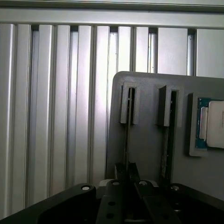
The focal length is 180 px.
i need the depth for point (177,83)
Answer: 17.8 cm
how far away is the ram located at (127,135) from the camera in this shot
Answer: 16.3 cm
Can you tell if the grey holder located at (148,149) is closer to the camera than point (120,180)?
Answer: no
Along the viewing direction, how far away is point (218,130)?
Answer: 16.3 cm
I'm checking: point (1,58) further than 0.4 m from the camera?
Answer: no
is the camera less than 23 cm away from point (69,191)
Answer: yes
